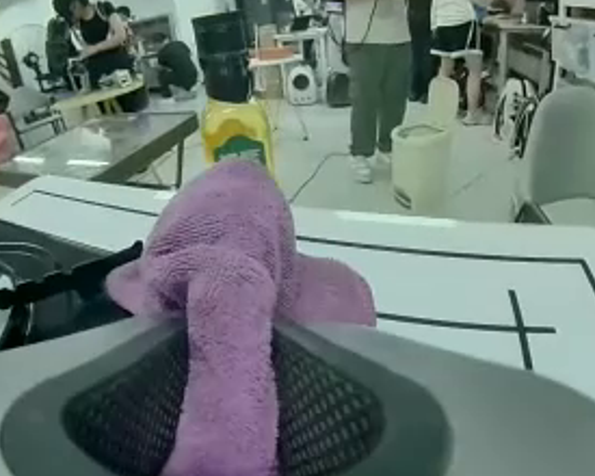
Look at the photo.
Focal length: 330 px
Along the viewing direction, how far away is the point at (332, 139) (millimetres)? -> 2524 millimetres.
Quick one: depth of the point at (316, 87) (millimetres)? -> 3391 millimetres.
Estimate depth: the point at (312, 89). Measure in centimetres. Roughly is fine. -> 328 centimetres.
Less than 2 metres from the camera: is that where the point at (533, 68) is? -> No.
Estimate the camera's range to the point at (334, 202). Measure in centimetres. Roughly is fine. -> 183 centimetres.
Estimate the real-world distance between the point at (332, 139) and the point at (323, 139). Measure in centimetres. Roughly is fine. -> 7 centimetres.
